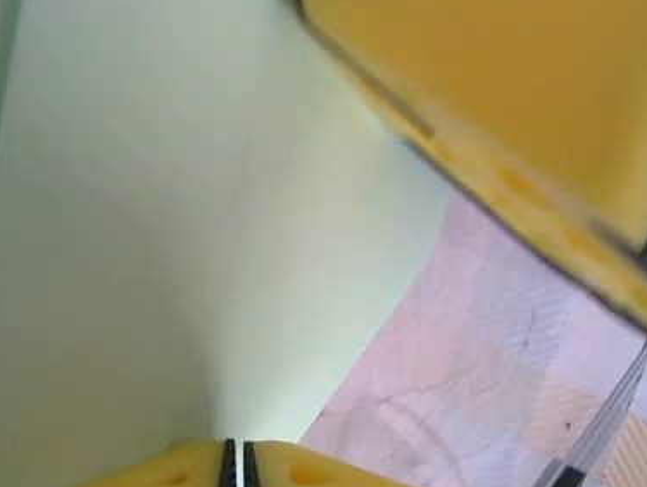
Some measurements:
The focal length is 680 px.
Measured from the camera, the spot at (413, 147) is ten centimetres away.
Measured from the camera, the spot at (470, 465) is twenty-three centimetres away.
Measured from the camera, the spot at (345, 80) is nine centimetres away.
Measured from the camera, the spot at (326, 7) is seven centimetres away.
